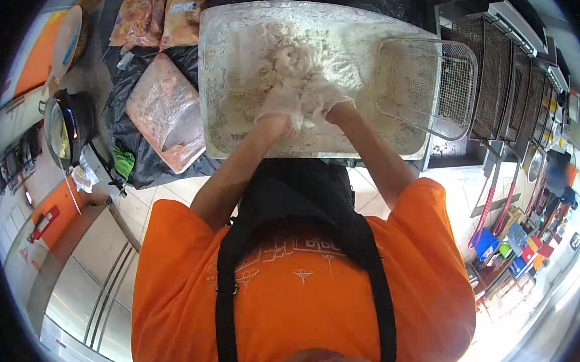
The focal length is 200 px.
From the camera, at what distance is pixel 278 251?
22.5cm

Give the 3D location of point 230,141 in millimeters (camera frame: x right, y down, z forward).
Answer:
(-136, -88, 439)

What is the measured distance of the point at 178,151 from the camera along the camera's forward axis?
1.788ft

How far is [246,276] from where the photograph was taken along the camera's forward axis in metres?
0.197

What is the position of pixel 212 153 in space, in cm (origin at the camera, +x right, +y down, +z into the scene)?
(-16.7, -5.9, 41.1)

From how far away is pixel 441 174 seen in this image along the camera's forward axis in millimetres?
1733

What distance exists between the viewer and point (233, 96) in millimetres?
473

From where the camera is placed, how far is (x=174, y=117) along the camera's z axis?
1.580 feet

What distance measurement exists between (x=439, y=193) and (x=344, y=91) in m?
0.347

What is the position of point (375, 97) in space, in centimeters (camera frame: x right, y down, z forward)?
(23.3, -22.8, 48.1)

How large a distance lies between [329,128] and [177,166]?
0.476 metres

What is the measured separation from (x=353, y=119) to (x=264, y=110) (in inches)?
6.72

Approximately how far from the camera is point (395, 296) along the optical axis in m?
0.163

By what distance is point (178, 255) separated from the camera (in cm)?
22.8

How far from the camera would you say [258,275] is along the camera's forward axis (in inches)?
7.59
